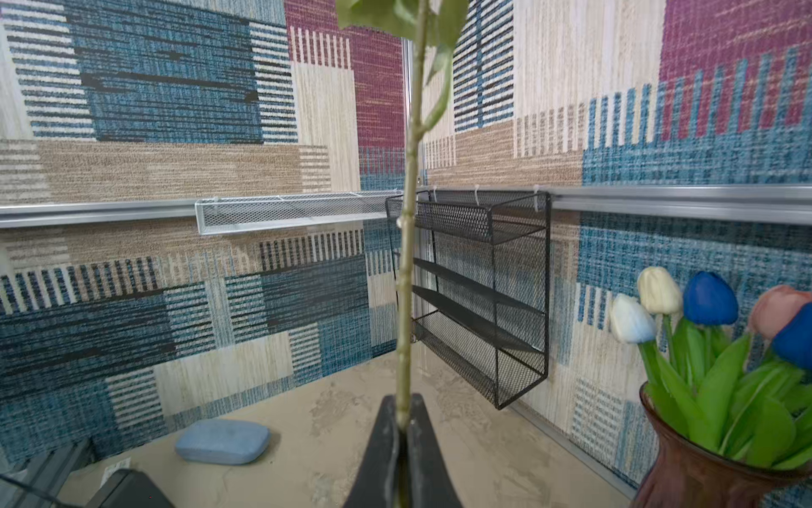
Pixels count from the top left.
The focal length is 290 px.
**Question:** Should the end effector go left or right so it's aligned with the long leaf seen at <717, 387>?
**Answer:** Right for the long leaf seen at <717, 387>.

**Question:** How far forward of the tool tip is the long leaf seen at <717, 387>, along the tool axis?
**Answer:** 0.105m from the fingertips.

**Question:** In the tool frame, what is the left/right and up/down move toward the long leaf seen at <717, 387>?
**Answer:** Go 0.262m to the right and 0.112m down.

